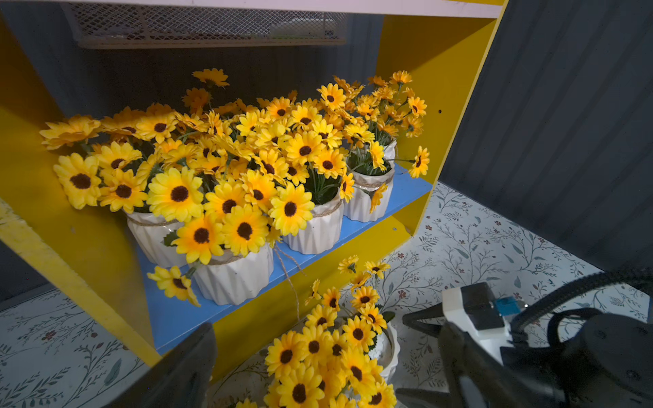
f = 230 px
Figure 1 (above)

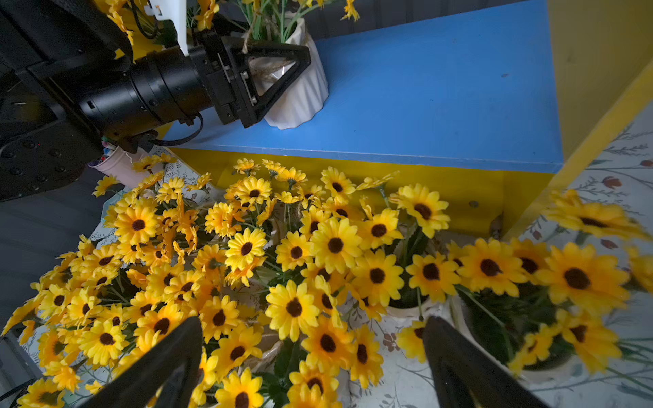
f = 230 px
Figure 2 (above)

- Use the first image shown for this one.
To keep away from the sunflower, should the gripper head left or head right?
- Right
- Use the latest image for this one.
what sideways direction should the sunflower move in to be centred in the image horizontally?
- Left
